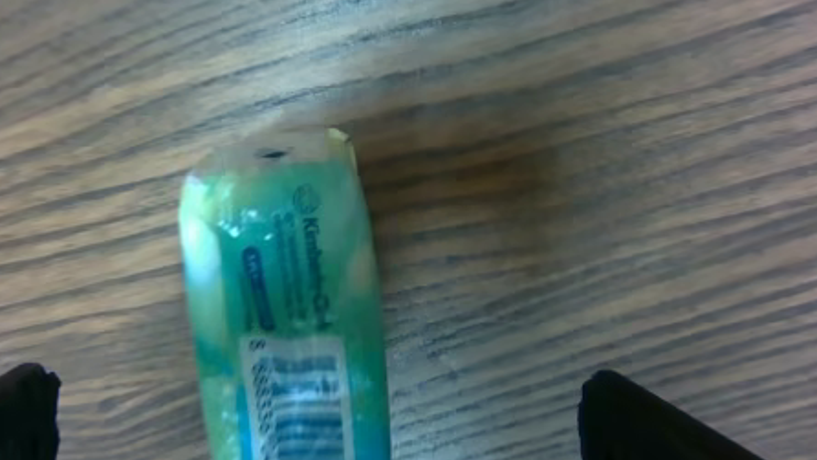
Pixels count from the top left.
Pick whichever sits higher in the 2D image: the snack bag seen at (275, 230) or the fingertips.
The snack bag seen at (275, 230).
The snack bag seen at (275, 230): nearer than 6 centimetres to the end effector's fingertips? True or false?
True.
